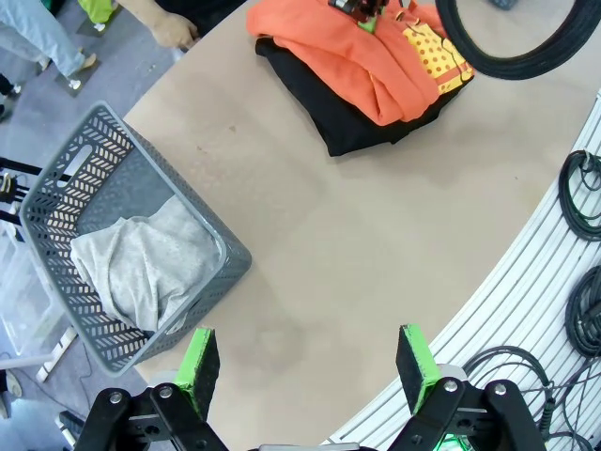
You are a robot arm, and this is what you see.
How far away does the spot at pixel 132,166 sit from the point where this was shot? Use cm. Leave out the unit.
50.1
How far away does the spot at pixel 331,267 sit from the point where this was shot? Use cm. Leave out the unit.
43.7
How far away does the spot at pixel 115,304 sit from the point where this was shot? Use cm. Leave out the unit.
35.3
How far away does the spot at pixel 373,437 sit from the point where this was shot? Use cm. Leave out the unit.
52.2
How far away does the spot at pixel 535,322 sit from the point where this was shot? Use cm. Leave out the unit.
50.7
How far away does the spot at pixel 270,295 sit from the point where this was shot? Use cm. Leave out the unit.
44.4
